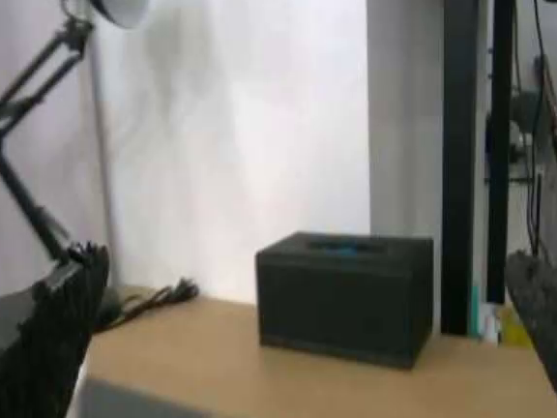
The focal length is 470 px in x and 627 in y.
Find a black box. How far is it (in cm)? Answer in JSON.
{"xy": [342, 295], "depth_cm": 55.9}
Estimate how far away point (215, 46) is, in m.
0.76
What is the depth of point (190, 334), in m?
0.69
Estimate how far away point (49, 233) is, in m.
0.77
